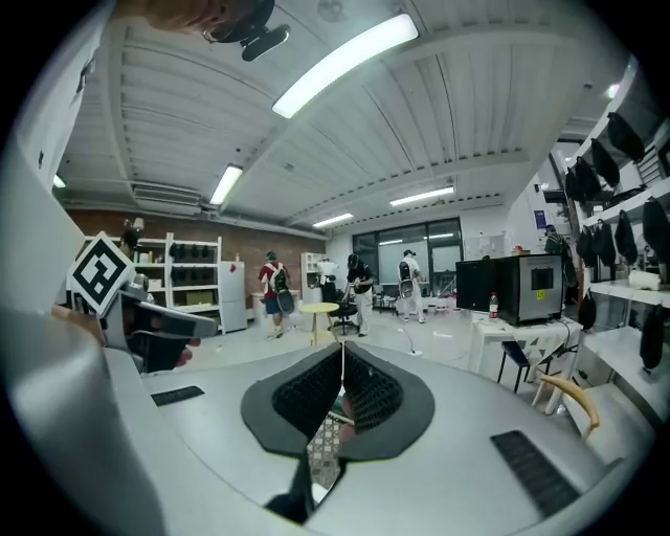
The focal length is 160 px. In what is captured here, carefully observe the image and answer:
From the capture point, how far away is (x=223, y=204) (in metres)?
2.740

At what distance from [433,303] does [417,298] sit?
839 millimetres

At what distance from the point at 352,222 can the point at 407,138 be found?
3.646 metres

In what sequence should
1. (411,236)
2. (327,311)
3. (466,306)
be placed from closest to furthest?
1. (466,306)
2. (327,311)
3. (411,236)

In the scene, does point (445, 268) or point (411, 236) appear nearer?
point (445, 268)

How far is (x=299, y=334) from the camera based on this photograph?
2.955 m

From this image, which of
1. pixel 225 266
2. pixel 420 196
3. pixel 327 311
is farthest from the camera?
pixel 225 266

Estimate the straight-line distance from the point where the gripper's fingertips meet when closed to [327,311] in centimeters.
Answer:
199.1

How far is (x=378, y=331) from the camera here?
2925mm

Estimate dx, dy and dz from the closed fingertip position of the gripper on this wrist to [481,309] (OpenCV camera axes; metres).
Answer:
(1.232, 0.310, 0.982)

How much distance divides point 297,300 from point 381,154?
413.2 cm

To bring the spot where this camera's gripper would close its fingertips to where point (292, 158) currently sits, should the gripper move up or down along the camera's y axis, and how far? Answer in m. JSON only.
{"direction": "up", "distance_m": 1.688}

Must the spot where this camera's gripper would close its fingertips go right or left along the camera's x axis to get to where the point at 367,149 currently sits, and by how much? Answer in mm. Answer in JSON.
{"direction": "right", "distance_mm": 397}

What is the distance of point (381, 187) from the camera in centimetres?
271.9

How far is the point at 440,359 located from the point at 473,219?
11.479 feet

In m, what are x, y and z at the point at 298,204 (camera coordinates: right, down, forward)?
(-1.004, -1.531, 3.622)

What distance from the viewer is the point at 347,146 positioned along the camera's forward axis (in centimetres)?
185.6

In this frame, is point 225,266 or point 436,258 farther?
point 436,258

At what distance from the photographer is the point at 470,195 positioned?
2.924 metres

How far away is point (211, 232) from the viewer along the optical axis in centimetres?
309.1

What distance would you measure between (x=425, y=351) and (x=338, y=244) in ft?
14.316

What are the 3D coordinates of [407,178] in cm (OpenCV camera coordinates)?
(116.9, -155.0, 241.7)

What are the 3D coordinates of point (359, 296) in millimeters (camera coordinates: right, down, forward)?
(341, 514, 2755)

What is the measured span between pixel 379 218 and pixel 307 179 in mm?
2789

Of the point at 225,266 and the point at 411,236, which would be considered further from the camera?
the point at 411,236

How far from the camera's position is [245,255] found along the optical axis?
145.84 inches

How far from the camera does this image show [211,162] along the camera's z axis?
175.2cm
